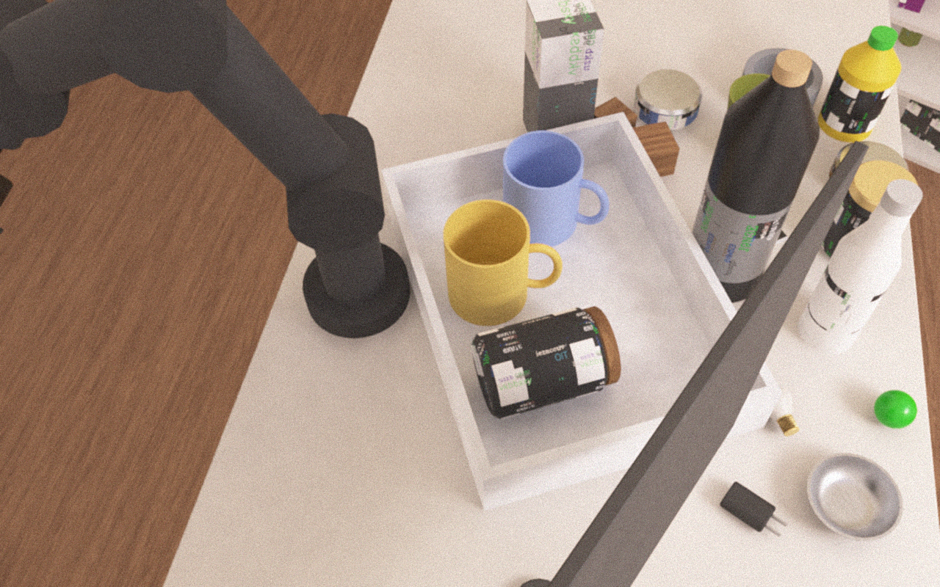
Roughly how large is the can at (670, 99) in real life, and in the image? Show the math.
True size ~ 8.4 cm
Endpoints: (635, 91), (699, 106)
Size in the image = sqrt((699 - 635)**2 + (106 - 91)**2) = 66 px
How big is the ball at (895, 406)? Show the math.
True size ~ 3.9 cm
Endpoints: (895, 389), (895, 428)
Size in the image = 428 - 389 = 39 px
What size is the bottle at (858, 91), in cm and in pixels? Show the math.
True size ~ 15.0 cm
Endpoints: (836, 139), (888, 26)
Size in the image = sqrt((888 - 836)**2 + (139 - 26)**2) = 124 px
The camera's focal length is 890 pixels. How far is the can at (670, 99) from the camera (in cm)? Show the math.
Depth = focal length * true size / size in the image = 890 * 8.4 / 66 = 113.3 cm
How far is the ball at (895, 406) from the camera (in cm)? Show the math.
Depth = focal length * true size / size in the image = 890 * 3.9 / 39 = 89.0 cm
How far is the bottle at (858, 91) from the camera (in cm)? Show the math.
Depth = focal length * true size / size in the image = 890 * 15.0 / 124 = 107.7 cm
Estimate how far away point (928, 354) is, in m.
1.98
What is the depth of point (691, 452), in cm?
53.0
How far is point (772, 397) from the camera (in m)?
0.85
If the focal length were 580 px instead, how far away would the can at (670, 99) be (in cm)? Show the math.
Depth = focal length * true size / size in the image = 580 * 8.4 / 66 = 73.8 cm
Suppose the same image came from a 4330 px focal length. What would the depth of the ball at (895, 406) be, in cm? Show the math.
Depth = focal length * true size / size in the image = 4330 * 3.9 / 39 = 433.0 cm
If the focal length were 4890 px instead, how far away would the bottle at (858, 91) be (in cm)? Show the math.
Depth = focal length * true size / size in the image = 4890 * 15.0 / 124 = 591.5 cm
